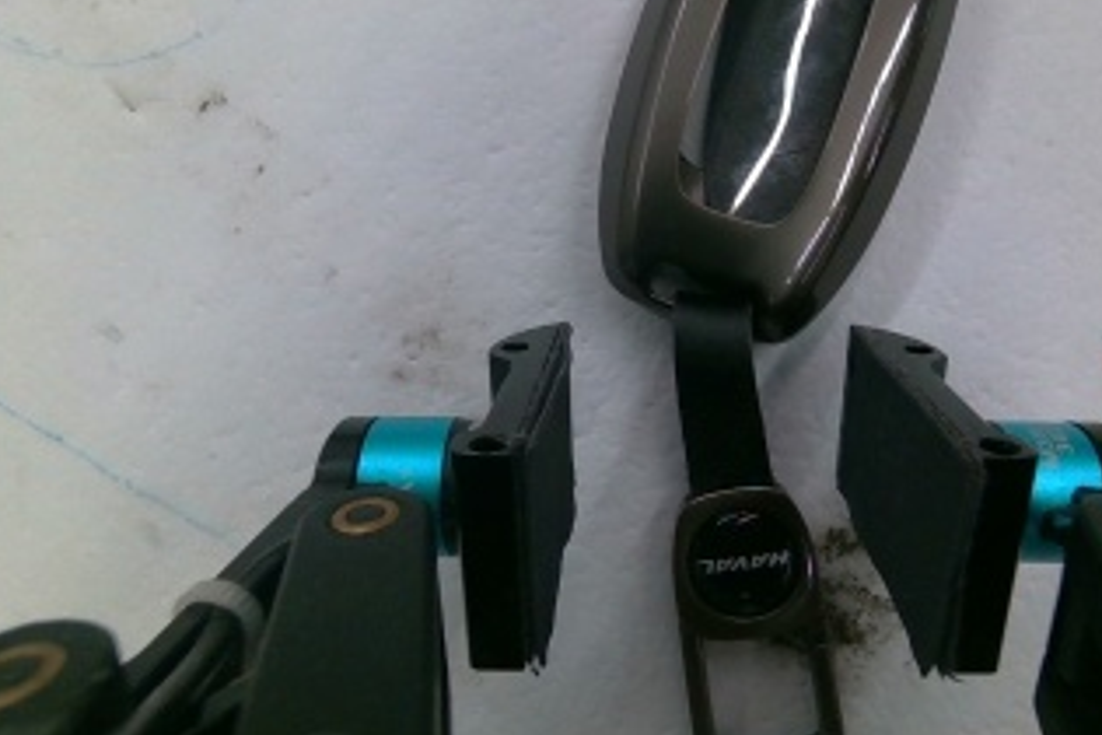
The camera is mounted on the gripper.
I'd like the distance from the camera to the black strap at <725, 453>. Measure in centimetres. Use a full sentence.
The black strap at <725, 453> is at a depth of 10.7 centimetres.
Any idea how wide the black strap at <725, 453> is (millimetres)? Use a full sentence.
The width across the black strap at <725, 453> works out to 10 millimetres.
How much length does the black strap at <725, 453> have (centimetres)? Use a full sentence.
Along its longest axis, the black strap at <725, 453> measures 2.7 centimetres.
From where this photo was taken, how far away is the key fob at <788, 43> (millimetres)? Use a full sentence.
From where the picture was taken, the key fob at <788, 43> is about 103 millimetres away.
